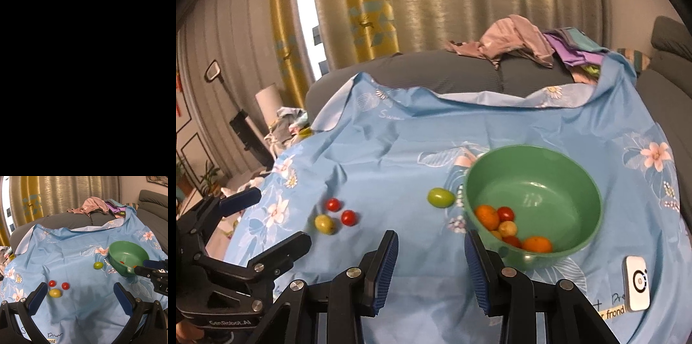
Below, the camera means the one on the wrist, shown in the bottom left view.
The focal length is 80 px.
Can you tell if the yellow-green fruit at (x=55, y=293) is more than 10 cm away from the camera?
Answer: Yep
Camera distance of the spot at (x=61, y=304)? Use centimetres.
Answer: Approx. 23.2 cm
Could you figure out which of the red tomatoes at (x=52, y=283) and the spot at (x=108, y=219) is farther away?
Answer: The spot at (x=108, y=219)
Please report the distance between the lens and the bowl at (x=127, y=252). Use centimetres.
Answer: Approx. 39.8 cm
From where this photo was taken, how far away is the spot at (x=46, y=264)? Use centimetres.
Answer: Approx. 35.2 cm
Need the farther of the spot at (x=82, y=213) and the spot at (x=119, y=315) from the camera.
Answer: The spot at (x=82, y=213)
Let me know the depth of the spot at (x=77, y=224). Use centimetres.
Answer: Approx. 61.6 cm
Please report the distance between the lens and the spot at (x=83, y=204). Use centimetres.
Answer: Approx. 61.1 cm
